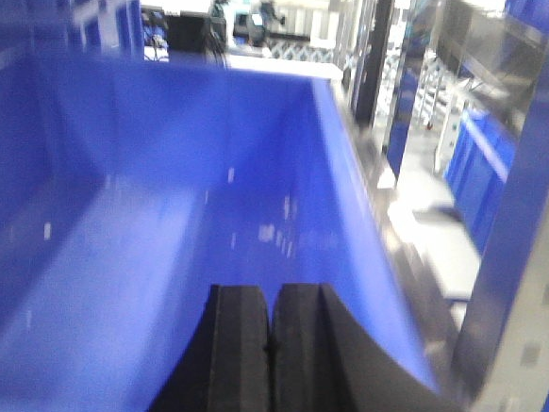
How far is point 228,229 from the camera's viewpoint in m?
0.53

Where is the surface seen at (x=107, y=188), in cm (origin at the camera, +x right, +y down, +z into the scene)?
(-20.7, -2.2, 57.8)

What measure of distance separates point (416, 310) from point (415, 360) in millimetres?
283

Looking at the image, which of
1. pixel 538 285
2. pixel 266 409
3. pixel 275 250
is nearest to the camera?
pixel 266 409

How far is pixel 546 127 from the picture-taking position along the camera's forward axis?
27.3 centimetres

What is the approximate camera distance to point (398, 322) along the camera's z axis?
20.2 centimetres

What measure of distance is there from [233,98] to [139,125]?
11.9cm

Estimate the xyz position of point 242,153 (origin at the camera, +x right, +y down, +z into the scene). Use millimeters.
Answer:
(-39, -65, 574)

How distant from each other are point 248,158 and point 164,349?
0.869 feet

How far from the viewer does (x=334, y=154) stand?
0.35 meters

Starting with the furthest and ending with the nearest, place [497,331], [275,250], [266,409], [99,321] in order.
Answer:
[275,250], [99,321], [497,331], [266,409]

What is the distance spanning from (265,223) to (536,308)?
30.2cm

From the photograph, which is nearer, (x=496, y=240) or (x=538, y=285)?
(x=538, y=285)

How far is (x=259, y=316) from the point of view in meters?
0.10

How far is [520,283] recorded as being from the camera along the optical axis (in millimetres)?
297

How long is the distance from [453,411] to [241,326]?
0.04 metres

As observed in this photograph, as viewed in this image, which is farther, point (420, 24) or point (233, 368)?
point (420, 24)

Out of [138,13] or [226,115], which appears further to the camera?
[138,13]

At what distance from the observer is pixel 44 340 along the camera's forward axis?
1.256ft

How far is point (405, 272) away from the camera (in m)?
0.51

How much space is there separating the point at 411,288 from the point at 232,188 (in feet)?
0.81

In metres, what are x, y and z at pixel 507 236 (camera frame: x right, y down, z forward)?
(0.152, 0.019, 0.310)

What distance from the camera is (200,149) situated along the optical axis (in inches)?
22.52
